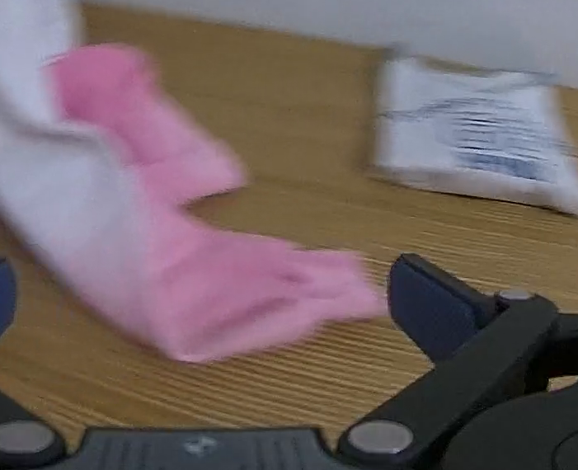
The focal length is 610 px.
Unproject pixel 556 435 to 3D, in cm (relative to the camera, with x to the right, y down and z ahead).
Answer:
(3.2, 2.4, 6.5)

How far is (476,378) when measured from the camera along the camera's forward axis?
0.08 meters

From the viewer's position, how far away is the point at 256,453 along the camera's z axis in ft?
0.21

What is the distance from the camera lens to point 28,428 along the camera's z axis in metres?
0.06

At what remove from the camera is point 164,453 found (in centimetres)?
6.2

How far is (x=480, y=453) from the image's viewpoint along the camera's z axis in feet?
0.21

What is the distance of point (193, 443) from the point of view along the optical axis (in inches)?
2.48

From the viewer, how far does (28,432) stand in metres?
0.06

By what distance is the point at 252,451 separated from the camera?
63 millimetres

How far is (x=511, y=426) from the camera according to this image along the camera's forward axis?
0.07 metres
